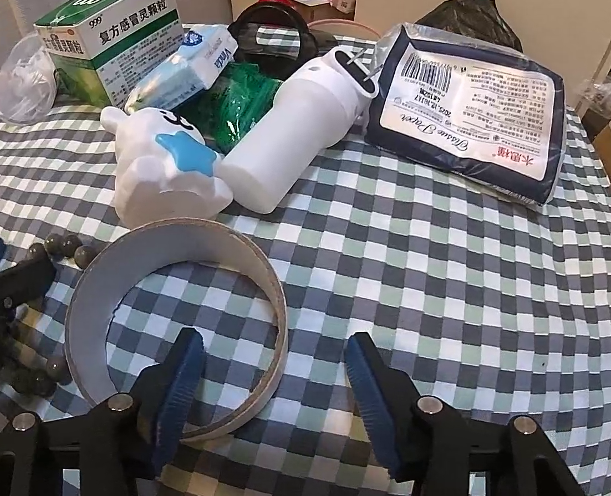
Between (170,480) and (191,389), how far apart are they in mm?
45

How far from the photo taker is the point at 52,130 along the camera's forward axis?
0.193 m

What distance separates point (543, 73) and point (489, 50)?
0.036 m

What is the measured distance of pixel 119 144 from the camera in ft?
0.431

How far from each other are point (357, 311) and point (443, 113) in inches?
4.91

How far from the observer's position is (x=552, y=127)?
14.7cm

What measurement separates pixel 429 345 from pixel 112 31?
0.242 metres

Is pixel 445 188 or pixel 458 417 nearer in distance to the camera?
pixel 458 417

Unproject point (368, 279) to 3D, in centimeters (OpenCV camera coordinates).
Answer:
(2.7, 1.4, 14.6)

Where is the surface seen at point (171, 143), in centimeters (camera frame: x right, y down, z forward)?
(-5.3, -4.2, 12.4)

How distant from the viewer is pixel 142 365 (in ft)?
0.401

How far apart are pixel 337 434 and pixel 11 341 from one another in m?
0.158

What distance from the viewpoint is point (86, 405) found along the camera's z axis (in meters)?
0.110

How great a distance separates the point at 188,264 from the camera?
14.7cm

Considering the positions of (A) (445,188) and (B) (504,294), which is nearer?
(B) (504,294)

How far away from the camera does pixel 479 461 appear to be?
0.063 metres

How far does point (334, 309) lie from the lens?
13.9 centimetres

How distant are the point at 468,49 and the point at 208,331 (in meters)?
0.213

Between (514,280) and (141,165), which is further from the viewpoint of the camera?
(514,280)

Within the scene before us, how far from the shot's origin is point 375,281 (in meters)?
0.146

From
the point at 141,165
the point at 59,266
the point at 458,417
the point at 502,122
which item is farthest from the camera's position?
the point at 502,122

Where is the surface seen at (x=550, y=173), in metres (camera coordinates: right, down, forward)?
(0.135, -0.040, 0.149)

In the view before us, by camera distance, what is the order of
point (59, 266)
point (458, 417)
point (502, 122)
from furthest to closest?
point (502, 122)
point (59, 266)
point (458, 417)
